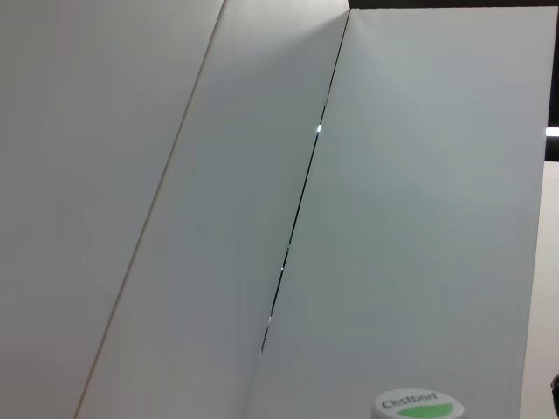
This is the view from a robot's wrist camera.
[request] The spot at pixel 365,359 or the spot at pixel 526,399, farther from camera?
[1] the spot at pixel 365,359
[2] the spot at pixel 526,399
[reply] [2] the spot at pixel 526,399
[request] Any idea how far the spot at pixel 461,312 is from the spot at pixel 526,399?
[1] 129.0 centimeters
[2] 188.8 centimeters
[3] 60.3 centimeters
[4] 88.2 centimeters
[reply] [2] 188.8 centimeters
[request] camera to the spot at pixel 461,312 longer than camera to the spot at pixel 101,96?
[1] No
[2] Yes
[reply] [2] Yes
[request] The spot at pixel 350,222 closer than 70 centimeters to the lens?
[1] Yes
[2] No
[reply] [2] No
